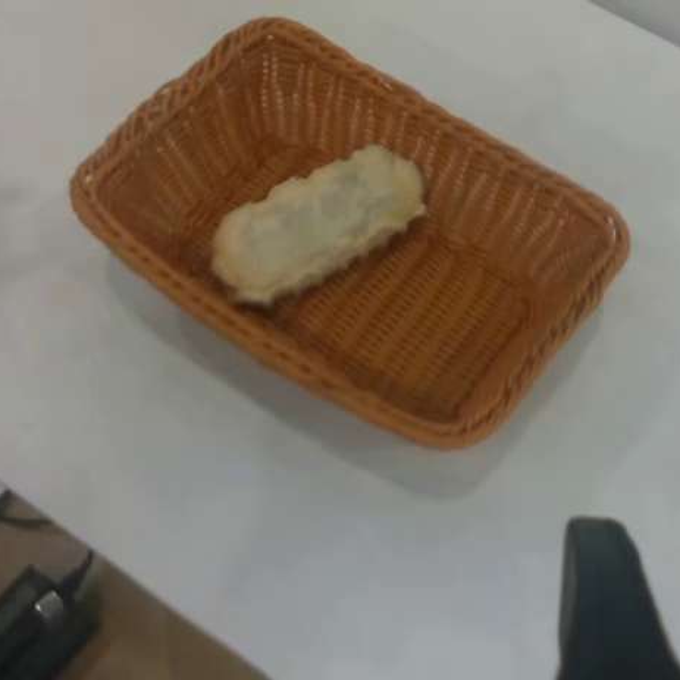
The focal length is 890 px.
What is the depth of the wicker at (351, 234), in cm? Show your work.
Actual size ≈ 28.5 cm
Endpoints: (138, 109), (552, 352)
Apparent size = √((552 − 138)² + (352 − 109)²) = 480 px
Distance from the camera = focal length × actual size / apparent size = 890 × 28.5 / 480 = 52.8 cm
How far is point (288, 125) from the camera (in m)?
0.624
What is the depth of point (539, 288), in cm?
58.5
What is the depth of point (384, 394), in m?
0.558
